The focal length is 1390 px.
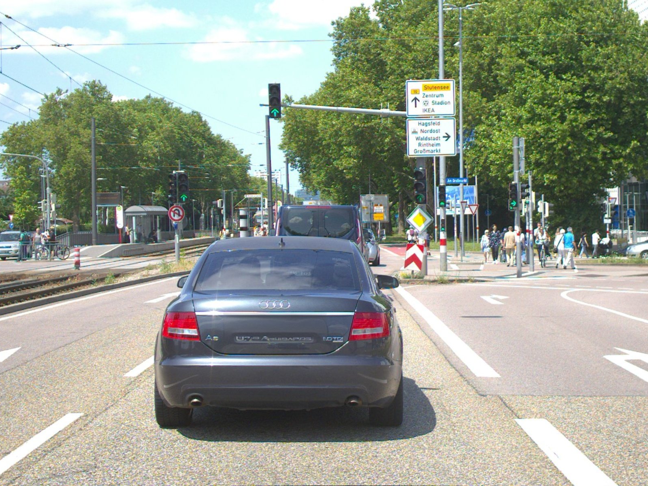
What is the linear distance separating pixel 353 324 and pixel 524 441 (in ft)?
5.11

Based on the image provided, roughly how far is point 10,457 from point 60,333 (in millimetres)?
10533

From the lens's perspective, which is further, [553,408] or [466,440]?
[553,408]

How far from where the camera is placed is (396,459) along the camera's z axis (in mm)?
9171

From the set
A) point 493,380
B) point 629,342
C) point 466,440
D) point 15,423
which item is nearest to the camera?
point 466,440

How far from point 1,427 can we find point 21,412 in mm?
806

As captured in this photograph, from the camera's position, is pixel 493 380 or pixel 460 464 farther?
pixel 493 380

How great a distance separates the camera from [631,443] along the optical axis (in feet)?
32.0

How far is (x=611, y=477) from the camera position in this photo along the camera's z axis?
8417 millimetres

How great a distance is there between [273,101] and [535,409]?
33.8 meters

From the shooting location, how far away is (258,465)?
882cm

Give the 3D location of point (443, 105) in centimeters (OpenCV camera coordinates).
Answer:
(378, -435, 4403)

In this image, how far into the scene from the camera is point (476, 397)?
482 inches

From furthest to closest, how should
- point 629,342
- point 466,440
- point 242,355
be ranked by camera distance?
point 629,342 > point 466,440 > point 242,355

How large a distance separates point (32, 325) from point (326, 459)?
42.6ft

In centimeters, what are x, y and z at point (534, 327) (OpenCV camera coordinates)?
(316, 126, 2077)

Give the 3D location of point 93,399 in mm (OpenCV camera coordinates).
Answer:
(-2011, 1356, 12129)

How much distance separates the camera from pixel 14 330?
20.2m

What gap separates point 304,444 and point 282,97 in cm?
3533

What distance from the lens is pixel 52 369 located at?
14.7m

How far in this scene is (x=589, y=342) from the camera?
721 inches

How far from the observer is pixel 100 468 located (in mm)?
8699
